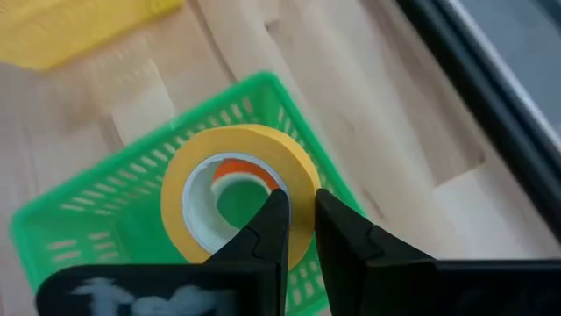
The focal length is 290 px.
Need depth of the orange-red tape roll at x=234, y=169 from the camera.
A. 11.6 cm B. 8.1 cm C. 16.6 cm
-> A
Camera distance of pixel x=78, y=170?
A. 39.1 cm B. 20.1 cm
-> B
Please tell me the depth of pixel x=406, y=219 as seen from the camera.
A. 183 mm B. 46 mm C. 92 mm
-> A
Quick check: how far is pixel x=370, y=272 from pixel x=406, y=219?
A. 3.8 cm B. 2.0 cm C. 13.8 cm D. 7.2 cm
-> C
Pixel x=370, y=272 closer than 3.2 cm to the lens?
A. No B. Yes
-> A
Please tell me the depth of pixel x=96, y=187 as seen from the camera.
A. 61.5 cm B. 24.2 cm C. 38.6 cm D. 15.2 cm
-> D
